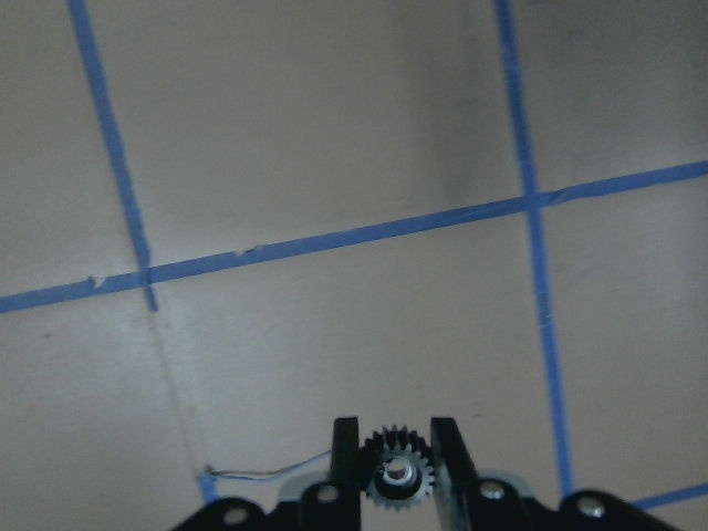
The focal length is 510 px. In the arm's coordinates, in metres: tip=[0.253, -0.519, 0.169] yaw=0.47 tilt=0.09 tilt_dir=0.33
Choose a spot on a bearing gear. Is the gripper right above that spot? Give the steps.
Bearing gear: at (402, 481)
Where the gripper would land: (394, 450)
Offset right in the picture: about 0.001 m
Offset up in the picture: about -0.005 m
Picture right, in the arm's axes = (cos(yaw), sin(yaw)) = (cos(0.47), sin(0.47)) = (0.892, 0.453)
Picture up, in the arm's axes = (-sin(yaw), cos(yaw)) = (-0.453, 0.892)
Move = offset right * picture right + offset up * picture up = 0.001 * (0.892, 0.453) + (-0.005) * (-0.453, 0.892) = (0.003, -0.004) m
Goal = tip + move = (0.253, -0.519) + (0.003, -0.004) = (0.256, -0.523) m
Length of the move = sqrt(0.003^2 + (-0.004)^2) = 0.005 m
Lined up (within 0.02 m)? 0.005 < 0.02, so yes
